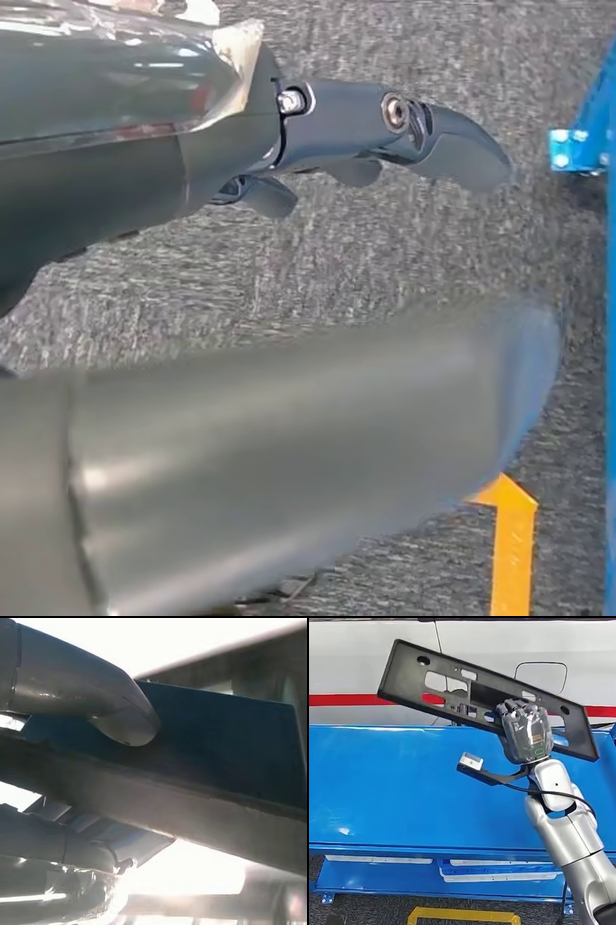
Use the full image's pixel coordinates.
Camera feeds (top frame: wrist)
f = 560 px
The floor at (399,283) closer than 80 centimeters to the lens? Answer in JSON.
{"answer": true}
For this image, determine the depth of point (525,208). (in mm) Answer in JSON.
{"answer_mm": 512}
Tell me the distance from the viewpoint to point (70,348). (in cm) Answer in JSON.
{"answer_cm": 55.0}
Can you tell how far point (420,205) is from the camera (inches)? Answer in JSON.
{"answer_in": 20.7}
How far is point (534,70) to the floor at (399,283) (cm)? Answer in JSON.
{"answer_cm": 25.7}
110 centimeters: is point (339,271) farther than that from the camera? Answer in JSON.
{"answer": false}
